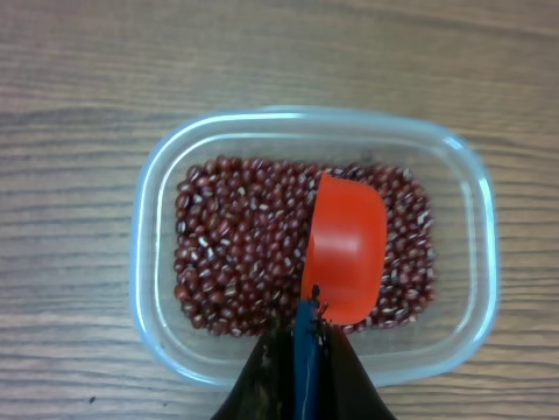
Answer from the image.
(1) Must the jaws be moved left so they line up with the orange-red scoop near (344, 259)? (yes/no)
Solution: no
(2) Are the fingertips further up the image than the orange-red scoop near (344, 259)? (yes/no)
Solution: no
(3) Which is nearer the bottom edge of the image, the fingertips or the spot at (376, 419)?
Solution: the spot at (376, 419)
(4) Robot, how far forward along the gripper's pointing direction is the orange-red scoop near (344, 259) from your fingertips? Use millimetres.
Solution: 51
